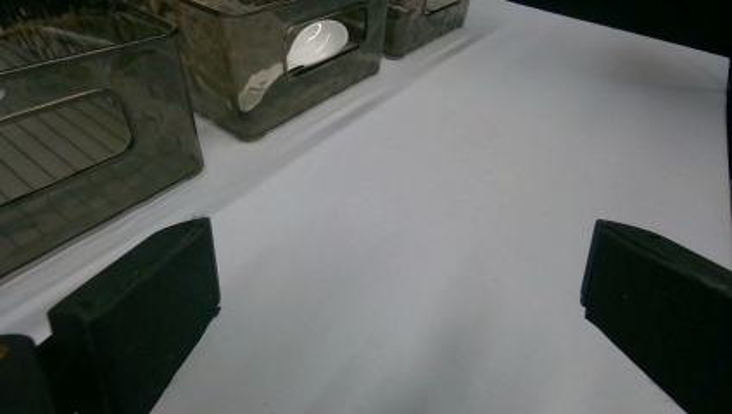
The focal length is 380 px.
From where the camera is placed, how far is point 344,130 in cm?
25.6

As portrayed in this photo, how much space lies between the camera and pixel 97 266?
164mm

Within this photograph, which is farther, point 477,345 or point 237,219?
point 237,219

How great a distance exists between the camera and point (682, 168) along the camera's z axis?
262mm

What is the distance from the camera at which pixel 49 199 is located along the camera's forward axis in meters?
0.152

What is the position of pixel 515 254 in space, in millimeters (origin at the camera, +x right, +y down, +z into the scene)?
(77, 25, 191)

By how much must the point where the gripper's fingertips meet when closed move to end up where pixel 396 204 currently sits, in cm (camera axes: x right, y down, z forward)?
(0.7, -0.8, 9.6)

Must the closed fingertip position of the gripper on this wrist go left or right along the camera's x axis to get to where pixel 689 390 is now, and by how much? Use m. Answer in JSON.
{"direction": "right", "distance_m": 0.043}

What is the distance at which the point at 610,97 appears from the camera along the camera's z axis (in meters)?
0.331

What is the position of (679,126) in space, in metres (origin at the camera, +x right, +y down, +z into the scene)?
(0.259, -0.066, 0.305)

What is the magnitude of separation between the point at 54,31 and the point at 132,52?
15.6cm

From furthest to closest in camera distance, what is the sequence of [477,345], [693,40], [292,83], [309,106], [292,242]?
[693,40], [309,106], [292,83], [292,242], [477,345]

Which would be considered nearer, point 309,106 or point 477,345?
point 477,345

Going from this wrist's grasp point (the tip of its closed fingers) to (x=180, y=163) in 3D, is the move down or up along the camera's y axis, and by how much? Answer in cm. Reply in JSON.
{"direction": "up", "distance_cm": 3.0}

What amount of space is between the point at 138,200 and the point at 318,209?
0.090 meters

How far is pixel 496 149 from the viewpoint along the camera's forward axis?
0.256 m

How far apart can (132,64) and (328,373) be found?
14.8 centimetres

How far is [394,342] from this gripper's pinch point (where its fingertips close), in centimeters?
6.2

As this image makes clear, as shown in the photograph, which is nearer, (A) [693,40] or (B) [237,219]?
(B) [237,219]

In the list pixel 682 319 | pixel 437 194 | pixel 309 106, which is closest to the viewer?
pixel 682 319

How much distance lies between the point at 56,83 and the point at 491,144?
9.32 inches

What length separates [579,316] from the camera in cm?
16.8

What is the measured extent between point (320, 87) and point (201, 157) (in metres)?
0.100

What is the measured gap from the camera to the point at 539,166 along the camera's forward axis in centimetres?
24.7

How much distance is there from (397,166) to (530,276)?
9.9cm

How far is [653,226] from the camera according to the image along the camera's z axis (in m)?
0.215

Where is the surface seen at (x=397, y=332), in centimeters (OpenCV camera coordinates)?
(1.4, 5.2, 15.5)
